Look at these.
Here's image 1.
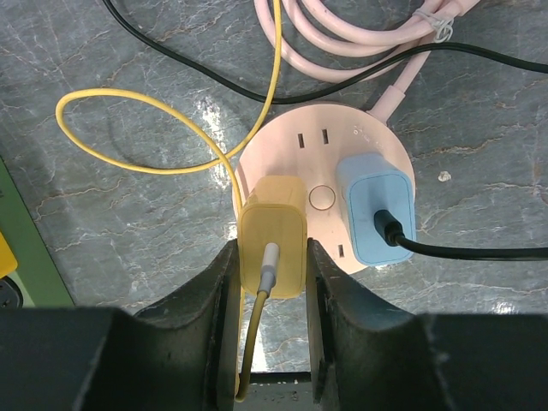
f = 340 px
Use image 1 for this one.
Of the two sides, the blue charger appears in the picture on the right.
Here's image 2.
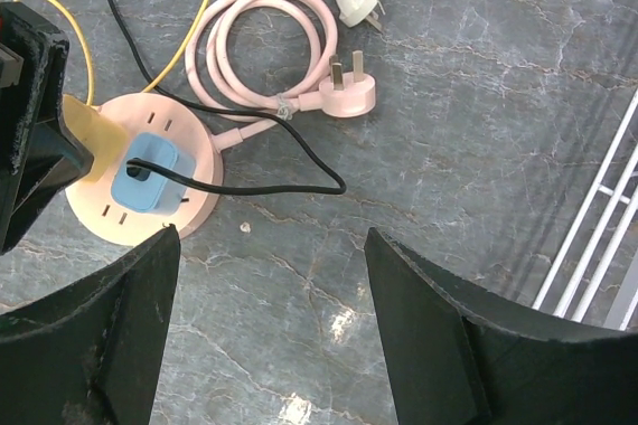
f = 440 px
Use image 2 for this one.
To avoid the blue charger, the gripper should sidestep right.
